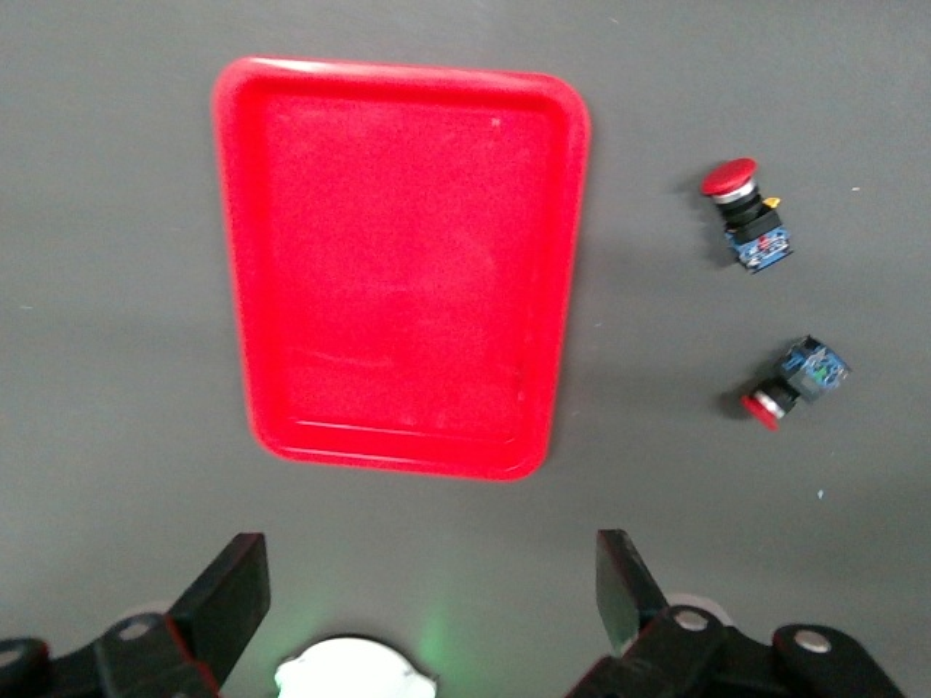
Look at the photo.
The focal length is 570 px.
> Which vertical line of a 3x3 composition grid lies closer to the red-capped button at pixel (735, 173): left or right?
Right
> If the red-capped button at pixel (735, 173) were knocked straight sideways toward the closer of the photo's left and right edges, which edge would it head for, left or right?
Right
